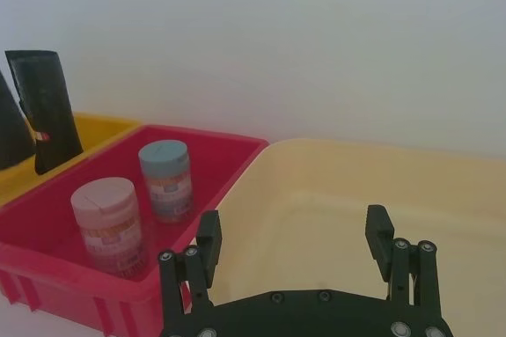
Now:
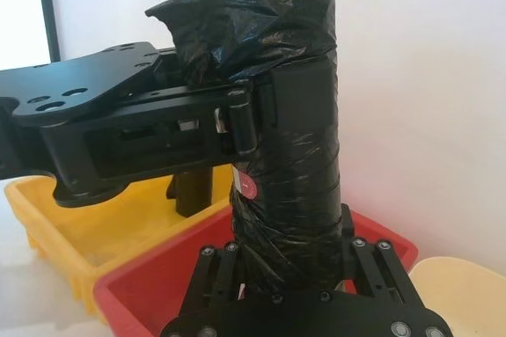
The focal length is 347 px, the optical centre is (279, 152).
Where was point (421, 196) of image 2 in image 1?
[265, 104]
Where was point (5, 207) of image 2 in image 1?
out of view
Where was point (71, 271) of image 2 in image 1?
out of view
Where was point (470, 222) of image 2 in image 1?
[304, 112]
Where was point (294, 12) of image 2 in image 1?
moved
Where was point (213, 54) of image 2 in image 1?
moved
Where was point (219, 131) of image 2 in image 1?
moved
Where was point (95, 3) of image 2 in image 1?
out of view
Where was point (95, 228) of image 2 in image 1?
out of view
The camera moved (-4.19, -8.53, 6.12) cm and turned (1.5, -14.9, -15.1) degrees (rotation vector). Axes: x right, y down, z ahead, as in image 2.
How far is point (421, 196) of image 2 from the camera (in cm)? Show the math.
Same point in image 1: (265, 104)
Lens distortion: small
Corrected for the turn = (265, 104) rotated by (-1.5, 14.9, 15.1) degrees = (368, 122)
Shift in y = 122 − 196 = -74 px
Pixels from centre = 122 − 152 = -30 px
Depth = (focal length × move down − pixels from centre × move ahead) ÷ shift = (347 × (-8.53) − (-30) × 6.12) ÷ (-74) = (-2959.91 − (-183.6)) ÷ (-74) = -2776.31 ÷ (-74) = 37.5 cm
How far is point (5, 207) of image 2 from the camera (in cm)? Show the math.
Same point in image 1: out of view, so can't triangulate
Depth ≈ 41.9 cm
